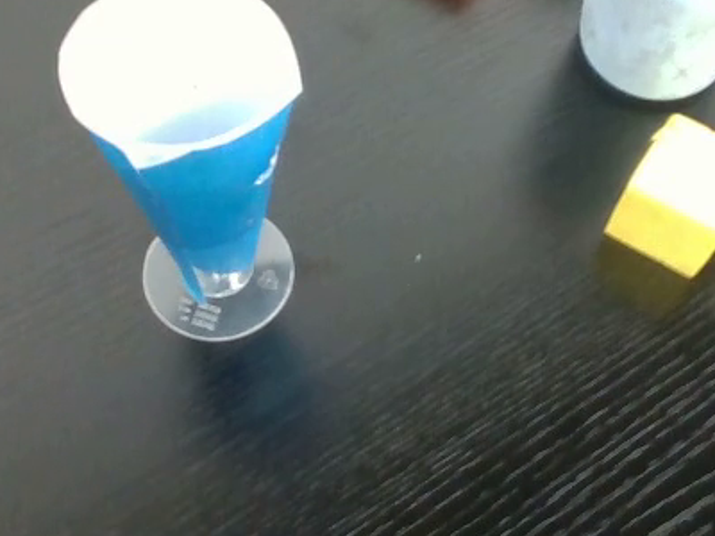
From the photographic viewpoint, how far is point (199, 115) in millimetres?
269

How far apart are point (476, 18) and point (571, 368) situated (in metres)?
0.160

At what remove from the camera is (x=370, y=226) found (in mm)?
407

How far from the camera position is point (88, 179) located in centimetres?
41.2

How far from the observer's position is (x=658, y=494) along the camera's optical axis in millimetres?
363

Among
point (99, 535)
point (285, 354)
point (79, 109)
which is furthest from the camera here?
point (285, 354)

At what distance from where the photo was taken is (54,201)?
0.408m

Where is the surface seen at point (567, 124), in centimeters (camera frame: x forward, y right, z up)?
(43.1, 8.4, 5.8)

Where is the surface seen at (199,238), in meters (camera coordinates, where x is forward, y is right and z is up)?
(0.327, -0.047, 0.009)

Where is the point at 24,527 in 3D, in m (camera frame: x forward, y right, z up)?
(0.353, -0.105, -0.082)

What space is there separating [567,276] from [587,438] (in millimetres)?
62

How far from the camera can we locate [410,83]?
438 millimetres

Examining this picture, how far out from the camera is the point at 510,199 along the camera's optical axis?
1.360 ft

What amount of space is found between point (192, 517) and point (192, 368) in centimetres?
5.1

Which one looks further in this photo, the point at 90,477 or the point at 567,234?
the point at 567,234

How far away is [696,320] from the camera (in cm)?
39.3

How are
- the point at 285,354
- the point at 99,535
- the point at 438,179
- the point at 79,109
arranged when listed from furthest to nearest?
the point at 438,179 > the point at 285,354 > the point at 99,535 > the point at 79,109

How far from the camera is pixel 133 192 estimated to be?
307mm

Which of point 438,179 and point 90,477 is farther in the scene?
point 438,179

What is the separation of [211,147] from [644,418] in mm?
192

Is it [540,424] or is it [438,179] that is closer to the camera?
[540,424]

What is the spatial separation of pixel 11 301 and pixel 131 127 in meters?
0.146

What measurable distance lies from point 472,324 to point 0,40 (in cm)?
22.1
